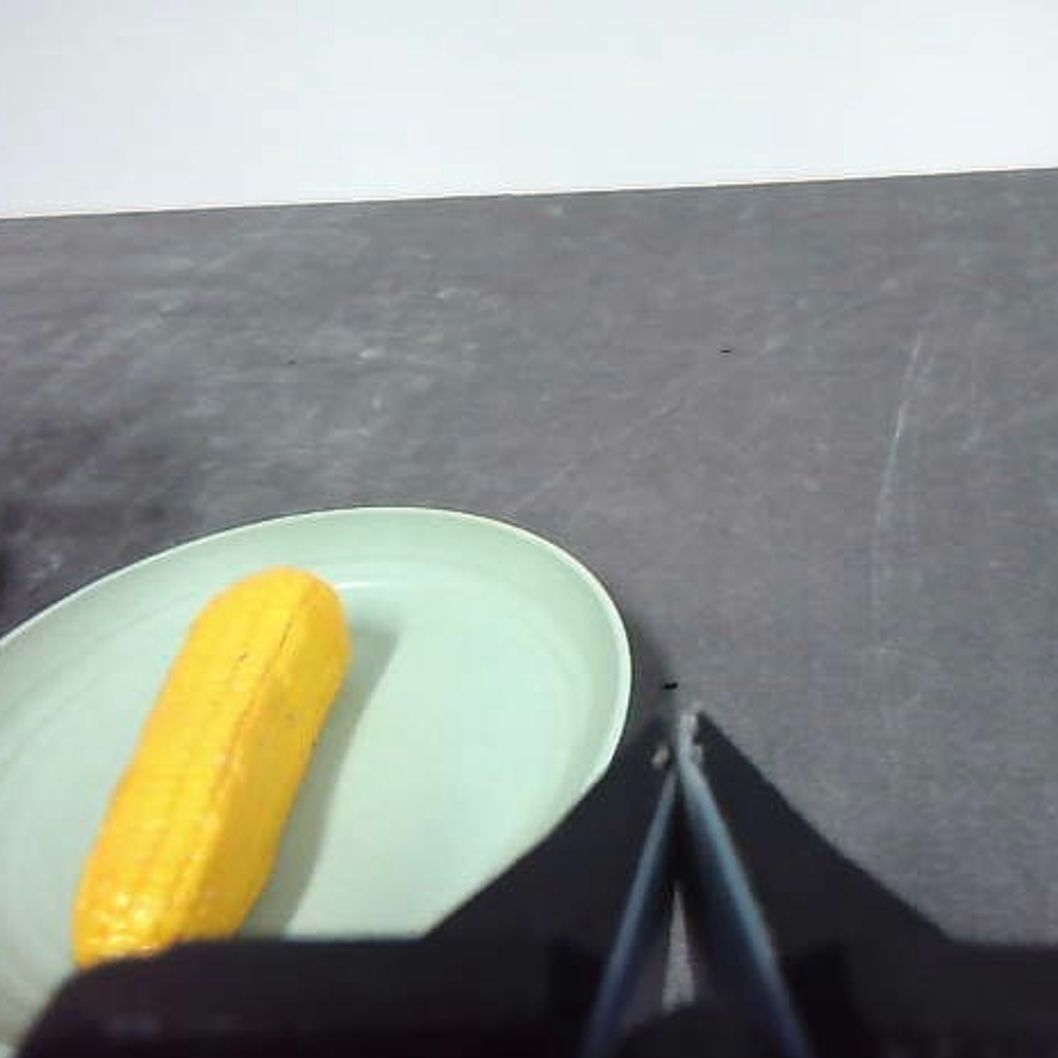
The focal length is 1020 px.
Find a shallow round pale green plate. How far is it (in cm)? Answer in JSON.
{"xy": [472, 726], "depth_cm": 29.9}
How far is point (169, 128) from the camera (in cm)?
75.6
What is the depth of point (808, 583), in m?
0.349
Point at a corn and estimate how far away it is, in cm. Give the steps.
Position in the image: (178, 865)
Edges: (137, 746), (289, 807)
Size in pixels = √((289 − 137)² + (807 − 746)²) = 164 px
Real size ≈ 3.9 cm
Distance from the camera = focal length × real size ÷ size in pixels = 1020 × 3.9 ÷ 164 = 24.3 cm
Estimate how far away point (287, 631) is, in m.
0.287
